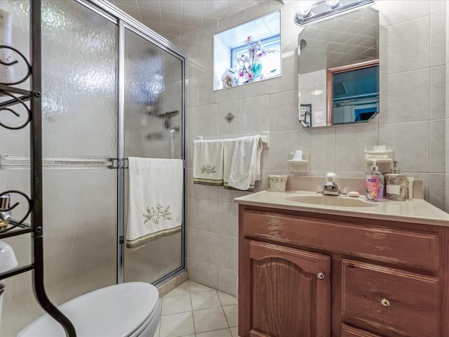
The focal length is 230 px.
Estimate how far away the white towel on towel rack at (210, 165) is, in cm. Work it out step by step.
Opposite edges: (208, 139), (208, 184)
Actual size ≈ 33.3 cm
Apparent size = 184 - 139 = 45 px
Depth = focal length · actual size / apparent size = 230 · 33.3 / 45 = 170.2 cm
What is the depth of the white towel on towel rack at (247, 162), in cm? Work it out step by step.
Opposite edges: (250, 136), (242, 190)
Actual size ≈ 36.4 cm
Apparent size = √((250 - 242)² + (190 - 136)²) = 55 px
Depth = focal length · actual size / apparent size = 230 · 36.4 / 55 = 152.2 cm
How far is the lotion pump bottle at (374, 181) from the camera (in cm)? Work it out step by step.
Opposite edges: (374, 160), (374, 201)
Actual size ≈ 20.0 cm
Apparent size = 201 - 160 = 41 px
Depth = focal length · actual size / apparent size = 230 · 20.0 / 41 = 112.2 cm
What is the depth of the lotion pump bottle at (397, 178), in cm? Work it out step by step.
Opposite edges: (395, 160), (395, 200)
Actual size ≈ 19.4 cm
Apparent size = 200 - 160 = 40 px
Depth = focal length · actual size / apparent size = 230 · 19.4 / 40 = 111.5 cm
